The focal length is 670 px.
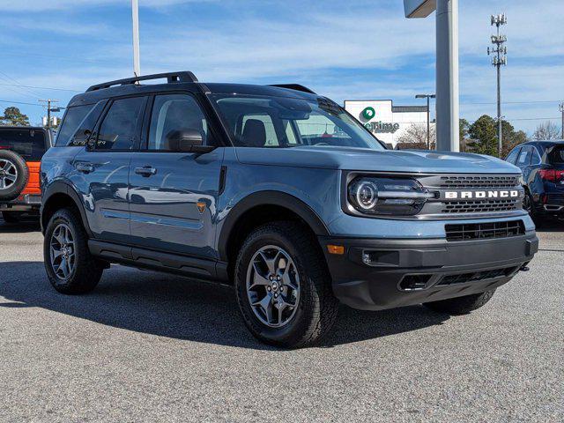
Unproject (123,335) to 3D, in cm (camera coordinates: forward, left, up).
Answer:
(480, 113, -88)

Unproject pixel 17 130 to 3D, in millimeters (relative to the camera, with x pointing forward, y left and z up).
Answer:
(12719, 4998, 1522)

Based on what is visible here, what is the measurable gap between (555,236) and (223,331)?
8.37 metres

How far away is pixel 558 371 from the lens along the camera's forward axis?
12.6 feet

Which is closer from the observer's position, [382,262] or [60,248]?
[382,262]

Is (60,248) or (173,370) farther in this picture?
(60,248)

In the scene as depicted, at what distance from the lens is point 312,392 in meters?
3.52

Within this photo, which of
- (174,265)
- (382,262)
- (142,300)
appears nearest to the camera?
(382,262)

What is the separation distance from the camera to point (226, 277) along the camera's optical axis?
4.75 meters

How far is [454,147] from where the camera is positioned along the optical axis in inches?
552

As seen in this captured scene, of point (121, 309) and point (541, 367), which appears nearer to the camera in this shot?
point (541, 367)

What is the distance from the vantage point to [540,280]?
22.7 ft

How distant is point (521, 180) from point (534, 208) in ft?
24.3

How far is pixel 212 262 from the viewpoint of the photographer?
480 centimetres

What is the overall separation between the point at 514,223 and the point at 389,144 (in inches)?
70.0

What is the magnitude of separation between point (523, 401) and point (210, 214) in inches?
94.6

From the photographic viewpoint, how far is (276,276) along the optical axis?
4.40m

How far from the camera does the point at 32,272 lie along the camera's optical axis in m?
7.71

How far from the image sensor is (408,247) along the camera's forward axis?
389 cm

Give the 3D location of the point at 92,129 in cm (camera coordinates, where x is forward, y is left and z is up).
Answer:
(633, 178, 77)

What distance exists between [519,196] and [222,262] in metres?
2.13

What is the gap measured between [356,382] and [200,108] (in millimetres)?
2481

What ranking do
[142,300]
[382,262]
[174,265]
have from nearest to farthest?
1. [382,262]
2. [174,265]
3. [142,300]
